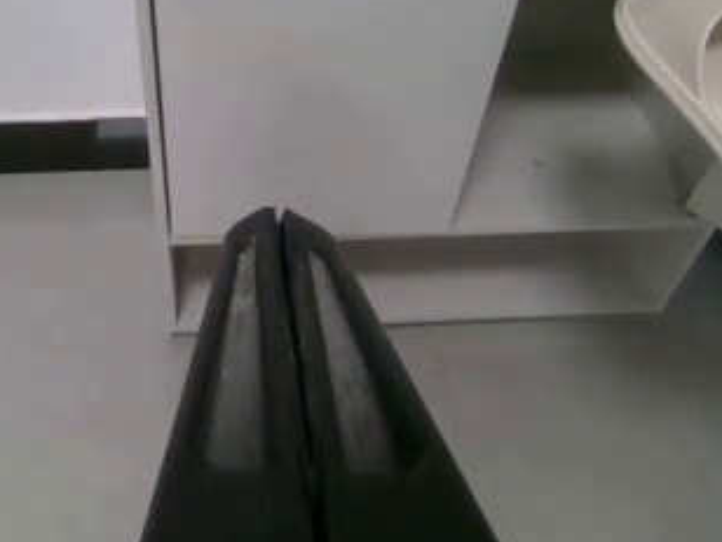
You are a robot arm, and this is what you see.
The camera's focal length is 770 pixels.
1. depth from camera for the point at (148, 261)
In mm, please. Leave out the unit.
723
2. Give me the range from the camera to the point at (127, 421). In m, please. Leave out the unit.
0.622
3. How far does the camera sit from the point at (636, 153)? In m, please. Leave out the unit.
0.728
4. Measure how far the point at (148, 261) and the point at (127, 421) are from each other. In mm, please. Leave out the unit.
170
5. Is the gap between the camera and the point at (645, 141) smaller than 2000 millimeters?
Yes
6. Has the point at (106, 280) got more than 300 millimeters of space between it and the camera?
Yes
